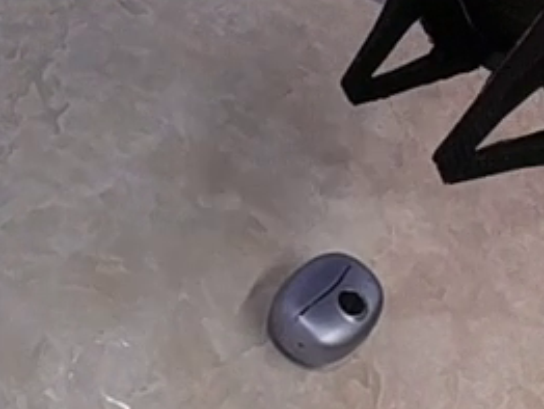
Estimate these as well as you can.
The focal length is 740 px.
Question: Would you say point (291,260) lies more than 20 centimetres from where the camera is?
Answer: Yes

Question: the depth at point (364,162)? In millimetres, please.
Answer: About 474 millimetres

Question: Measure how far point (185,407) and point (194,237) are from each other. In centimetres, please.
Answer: About 10.0 centimetres

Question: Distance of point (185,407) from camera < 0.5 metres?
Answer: Yes

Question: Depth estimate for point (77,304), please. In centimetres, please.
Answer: About 33.2 centimetres

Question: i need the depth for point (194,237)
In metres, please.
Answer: About 0.384 metres

